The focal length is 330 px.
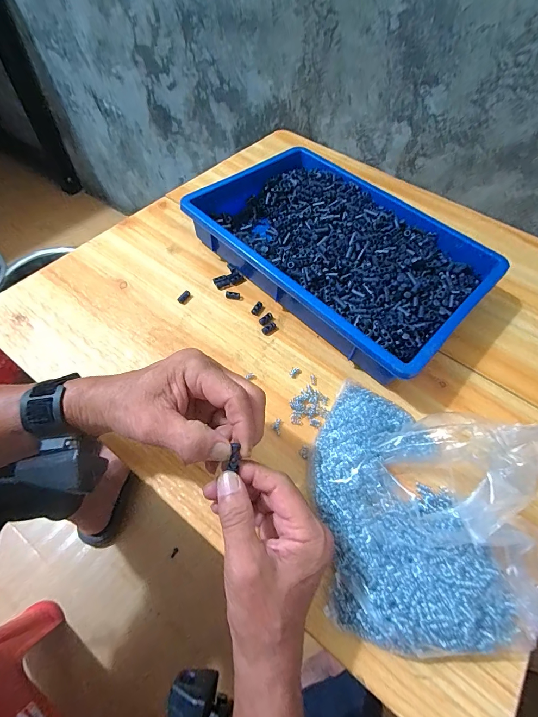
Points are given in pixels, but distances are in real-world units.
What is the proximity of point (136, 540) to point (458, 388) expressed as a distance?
72.5cm

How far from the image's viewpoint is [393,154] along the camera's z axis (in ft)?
1.965

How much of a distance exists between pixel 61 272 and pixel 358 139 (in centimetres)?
55.6

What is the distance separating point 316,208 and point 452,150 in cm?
26.4

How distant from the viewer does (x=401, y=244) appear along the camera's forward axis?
1.409ft

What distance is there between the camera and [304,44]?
1.839 feet

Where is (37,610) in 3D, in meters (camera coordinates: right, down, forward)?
(-0.451, 0.490, 0.651)

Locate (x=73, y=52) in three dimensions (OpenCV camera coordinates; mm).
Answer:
(-539, -842, 921)

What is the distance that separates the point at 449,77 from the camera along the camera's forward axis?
483 millimetres

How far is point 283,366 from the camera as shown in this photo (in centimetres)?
39.1

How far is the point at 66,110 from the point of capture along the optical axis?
1124mm

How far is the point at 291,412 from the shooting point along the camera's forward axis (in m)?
0.359

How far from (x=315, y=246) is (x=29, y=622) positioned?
2.667 feet

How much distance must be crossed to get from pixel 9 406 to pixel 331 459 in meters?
0.276

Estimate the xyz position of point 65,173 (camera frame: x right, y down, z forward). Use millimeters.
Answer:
(-839, -763, 1381)

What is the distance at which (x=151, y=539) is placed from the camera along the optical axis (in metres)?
0.745

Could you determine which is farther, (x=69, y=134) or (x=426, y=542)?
(x=69, y=134)

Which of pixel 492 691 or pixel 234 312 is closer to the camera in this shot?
pixel 492 691

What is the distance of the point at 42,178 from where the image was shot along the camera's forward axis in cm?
144.5

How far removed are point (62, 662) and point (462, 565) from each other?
0.671 metres

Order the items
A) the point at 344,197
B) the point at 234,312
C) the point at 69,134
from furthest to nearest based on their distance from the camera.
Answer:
the point at 69,134
the point at 344,197
the point at 234,312

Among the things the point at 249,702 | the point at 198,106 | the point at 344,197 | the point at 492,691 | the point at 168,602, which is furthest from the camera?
the point at 198,106

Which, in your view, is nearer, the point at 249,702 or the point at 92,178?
the point at 249,702
